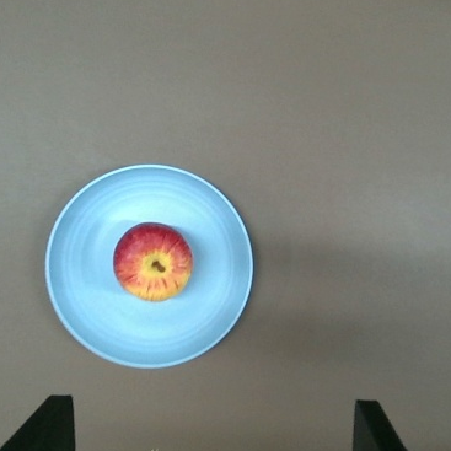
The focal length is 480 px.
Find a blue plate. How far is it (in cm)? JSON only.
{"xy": [130, 331], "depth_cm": 48.1}
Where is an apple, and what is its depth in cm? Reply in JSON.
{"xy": [151, 257], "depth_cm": 42.0}
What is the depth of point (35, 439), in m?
0.122
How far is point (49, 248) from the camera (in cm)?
44.8
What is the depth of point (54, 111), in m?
0.464
